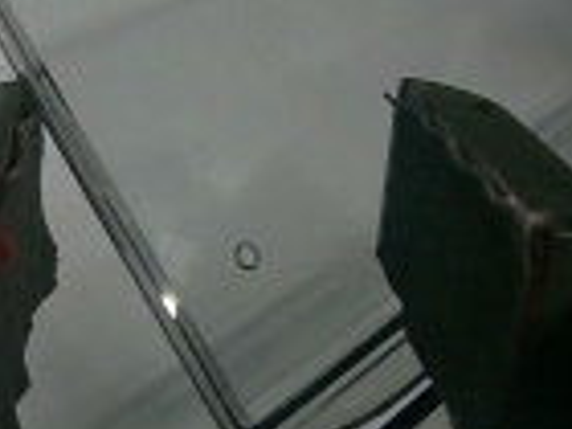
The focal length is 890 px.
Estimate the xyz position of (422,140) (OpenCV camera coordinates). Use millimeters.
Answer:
(14, -8, 96)

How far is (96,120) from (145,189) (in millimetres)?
18

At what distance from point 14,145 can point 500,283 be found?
0.047 metres

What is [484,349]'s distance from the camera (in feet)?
0.274

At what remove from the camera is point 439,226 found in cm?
9.3

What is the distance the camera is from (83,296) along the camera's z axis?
5.74 inches

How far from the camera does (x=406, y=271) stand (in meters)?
0.101

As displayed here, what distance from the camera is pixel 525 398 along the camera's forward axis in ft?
0.260

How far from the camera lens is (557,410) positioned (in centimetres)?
8.0

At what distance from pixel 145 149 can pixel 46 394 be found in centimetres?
5.2

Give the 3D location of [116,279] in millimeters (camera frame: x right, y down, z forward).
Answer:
(-29, 11, 150)

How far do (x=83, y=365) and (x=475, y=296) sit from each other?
7.4 centimetres

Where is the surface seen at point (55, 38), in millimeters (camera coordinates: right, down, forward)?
(-47, -36, 174)

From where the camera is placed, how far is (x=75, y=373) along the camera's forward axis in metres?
0.138

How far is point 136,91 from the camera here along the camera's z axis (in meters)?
0.174

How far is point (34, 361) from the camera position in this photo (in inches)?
5.37
